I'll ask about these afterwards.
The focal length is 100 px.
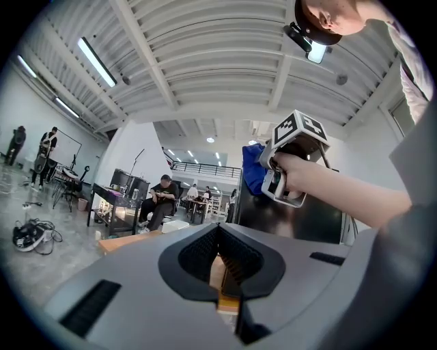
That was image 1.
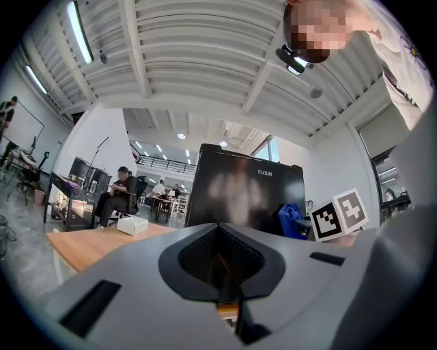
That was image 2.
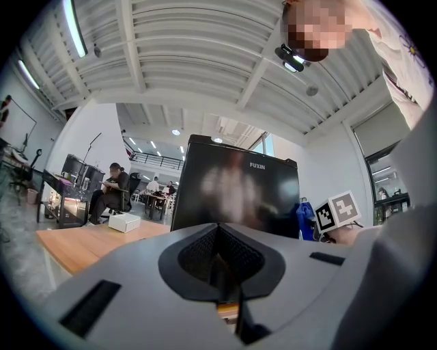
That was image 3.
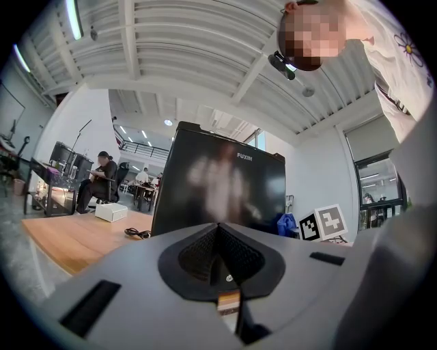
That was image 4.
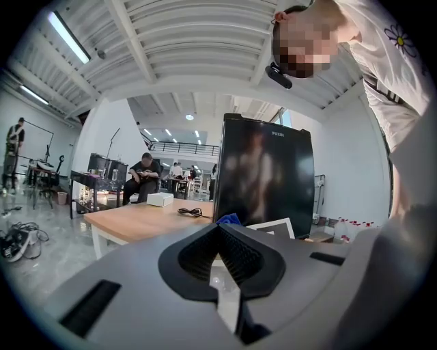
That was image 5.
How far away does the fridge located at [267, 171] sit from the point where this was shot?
roughly 331 mm
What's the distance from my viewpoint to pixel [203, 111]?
roughly 5596 mm
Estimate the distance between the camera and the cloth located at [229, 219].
roughly 281 mm
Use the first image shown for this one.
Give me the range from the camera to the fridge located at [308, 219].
roughly 242 mm
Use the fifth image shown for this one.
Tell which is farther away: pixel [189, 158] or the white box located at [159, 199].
pixel [189, 158]
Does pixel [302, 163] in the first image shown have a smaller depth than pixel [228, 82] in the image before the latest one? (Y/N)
Y
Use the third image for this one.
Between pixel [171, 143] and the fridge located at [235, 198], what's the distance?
roughly 6164 mm
